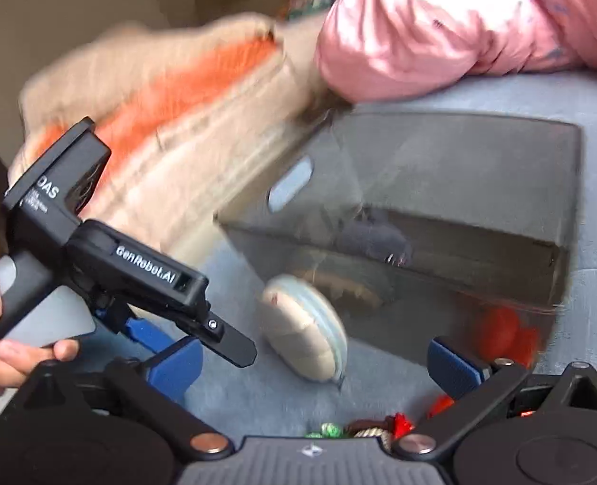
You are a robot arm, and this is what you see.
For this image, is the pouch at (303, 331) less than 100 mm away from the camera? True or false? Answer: false
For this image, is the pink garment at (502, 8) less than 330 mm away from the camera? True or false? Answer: false
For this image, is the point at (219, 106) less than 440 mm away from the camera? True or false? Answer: false
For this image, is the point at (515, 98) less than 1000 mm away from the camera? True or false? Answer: true
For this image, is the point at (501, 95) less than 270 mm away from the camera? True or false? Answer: false
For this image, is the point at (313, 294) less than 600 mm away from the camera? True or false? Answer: true
